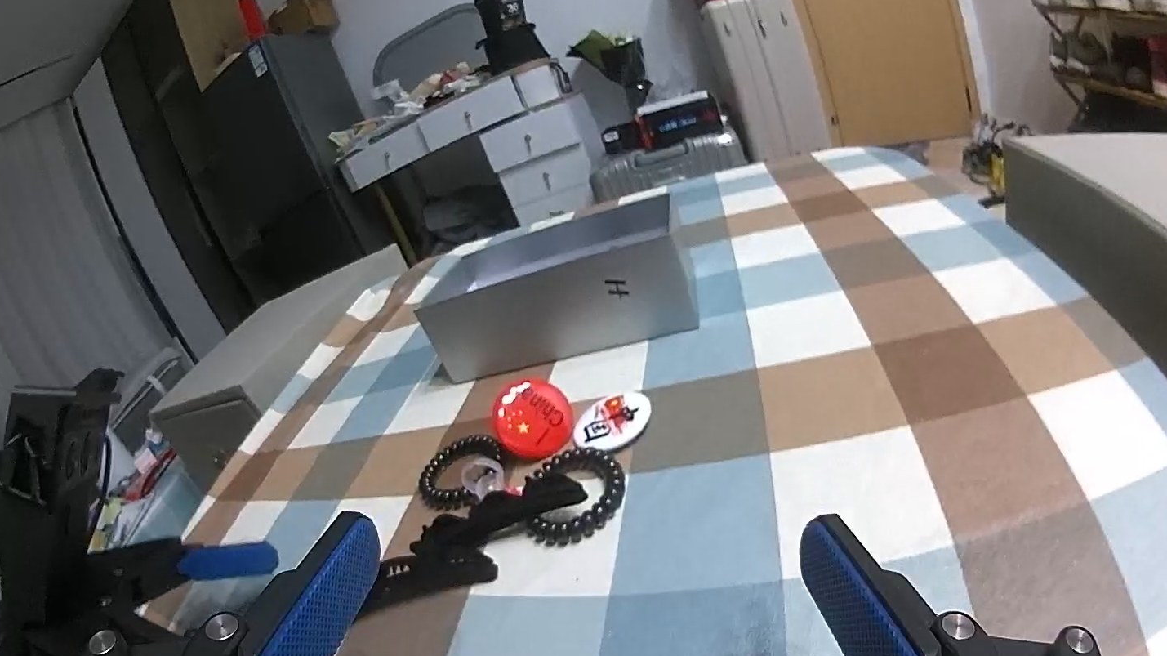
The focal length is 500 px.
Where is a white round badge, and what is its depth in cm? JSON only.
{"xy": [612, 424], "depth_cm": 24.7}
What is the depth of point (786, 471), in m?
0.193
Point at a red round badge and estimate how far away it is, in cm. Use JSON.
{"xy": [531, 413], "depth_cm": 25.8}
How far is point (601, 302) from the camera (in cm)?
30.5
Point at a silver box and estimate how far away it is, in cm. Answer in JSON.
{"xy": [599, 280], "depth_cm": 29.6}
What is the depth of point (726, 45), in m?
1.281
